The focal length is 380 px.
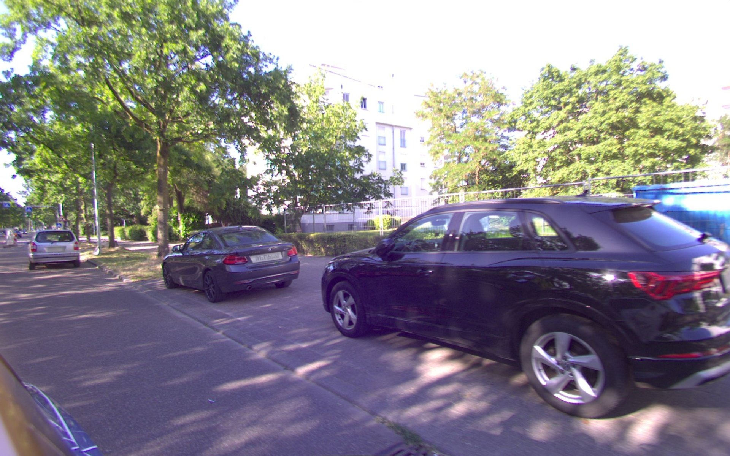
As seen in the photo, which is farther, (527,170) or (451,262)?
(527,170)

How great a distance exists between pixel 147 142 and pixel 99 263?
6.59 m

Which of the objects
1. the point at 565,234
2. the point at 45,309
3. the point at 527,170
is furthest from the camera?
the point at 527,170

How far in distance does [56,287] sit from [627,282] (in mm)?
13368

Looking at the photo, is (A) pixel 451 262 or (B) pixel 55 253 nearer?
(A) pixel 451 262

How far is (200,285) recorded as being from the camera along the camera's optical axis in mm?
7522

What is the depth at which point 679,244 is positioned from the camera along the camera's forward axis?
2.45 meters

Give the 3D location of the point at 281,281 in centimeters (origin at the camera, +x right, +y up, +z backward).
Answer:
(-151, -103, -737)

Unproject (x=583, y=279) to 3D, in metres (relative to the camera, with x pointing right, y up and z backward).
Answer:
(1.52, -0.35, -2.56)

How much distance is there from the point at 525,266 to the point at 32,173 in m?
37.4

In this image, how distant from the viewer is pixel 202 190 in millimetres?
28642

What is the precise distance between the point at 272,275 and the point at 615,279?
593 cm

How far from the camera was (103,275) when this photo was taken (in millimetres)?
13597

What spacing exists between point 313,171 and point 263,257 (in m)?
15.0

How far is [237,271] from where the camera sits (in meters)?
6.93

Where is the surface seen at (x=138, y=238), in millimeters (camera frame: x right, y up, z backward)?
(-23486, -1257, -40272)

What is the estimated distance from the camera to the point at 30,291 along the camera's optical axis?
9.99 m

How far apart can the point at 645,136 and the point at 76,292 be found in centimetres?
2435

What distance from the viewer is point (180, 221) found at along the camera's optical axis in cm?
3050

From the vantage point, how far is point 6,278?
13255 mm

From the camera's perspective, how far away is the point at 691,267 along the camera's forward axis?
2.29 metres

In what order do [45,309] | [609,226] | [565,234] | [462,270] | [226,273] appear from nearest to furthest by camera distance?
[609,226] → [565,234] → [462,270] → [226,273] → [45,309]

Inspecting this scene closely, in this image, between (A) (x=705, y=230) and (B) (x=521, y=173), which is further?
(B) (x=521, y=173)
